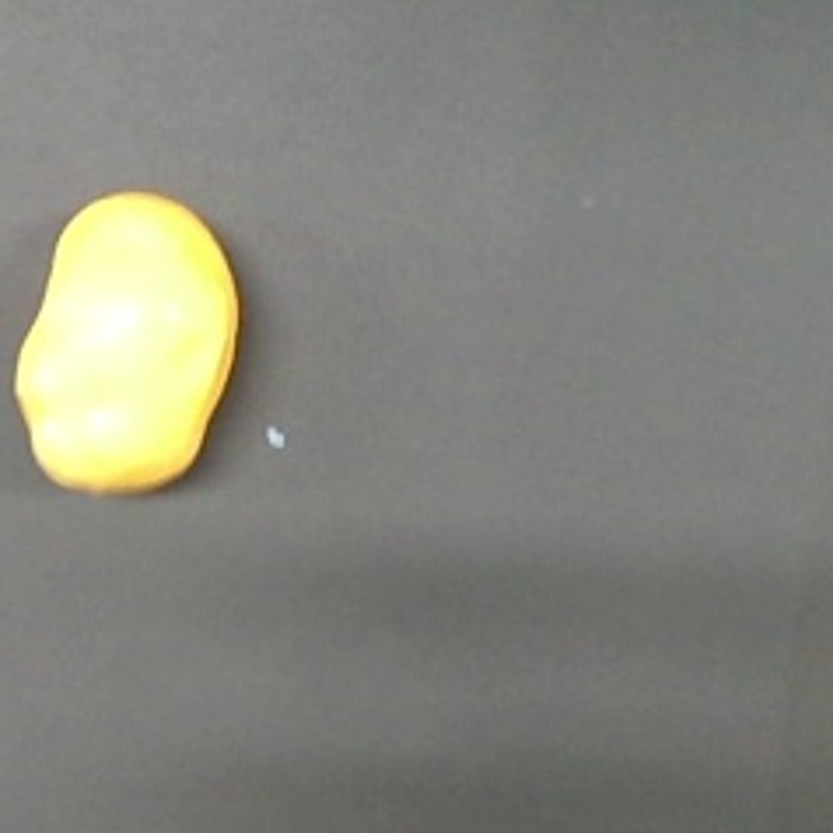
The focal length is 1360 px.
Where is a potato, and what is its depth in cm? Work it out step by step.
Location: (131, 344)
Opposite edges: (82, 493), (179, 204)
Apparent span = √((179 − 82)² + (493 − 204)²) = 305 px
Real span ≈ 9.3 cm
Distance = focal length × real span ÷ apparent span = 1360 × 9.3 ÷ 305 = 41.5 cm
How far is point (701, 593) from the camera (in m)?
0.468
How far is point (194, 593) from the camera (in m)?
0.474
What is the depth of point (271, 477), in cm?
46.4
